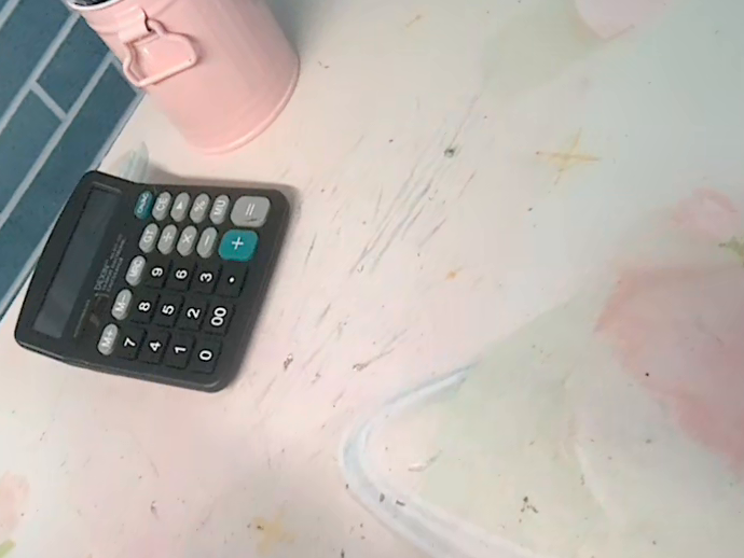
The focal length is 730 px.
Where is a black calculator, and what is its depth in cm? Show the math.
Location: (153, 269)
Endpoints: (129, 375), (171, 185)
Size in the image = sqrt((171 - 129)^2 + (375 - 185)^2) = 195 px
Physical size: about 11.7 cm
Distance from the camera = focal length * physical size / size in the image = 730 * 11.7 / 195 = 43.8 cm
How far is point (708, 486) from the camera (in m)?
0.27
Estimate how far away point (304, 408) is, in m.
0.37
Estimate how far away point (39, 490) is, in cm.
43.8
